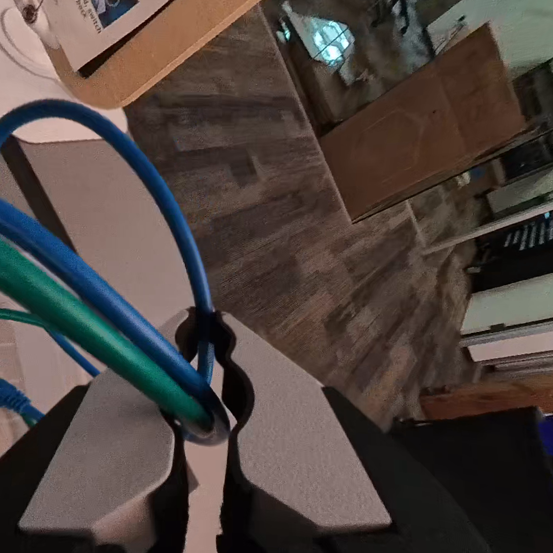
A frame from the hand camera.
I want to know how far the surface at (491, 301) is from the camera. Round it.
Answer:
173 inches
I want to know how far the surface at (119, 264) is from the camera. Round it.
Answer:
17 inches
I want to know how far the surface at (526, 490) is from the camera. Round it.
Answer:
24 inches
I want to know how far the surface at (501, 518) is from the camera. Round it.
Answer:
25 inches
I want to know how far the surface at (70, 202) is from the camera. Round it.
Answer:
16 inches
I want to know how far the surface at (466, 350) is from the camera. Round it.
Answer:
159 inches
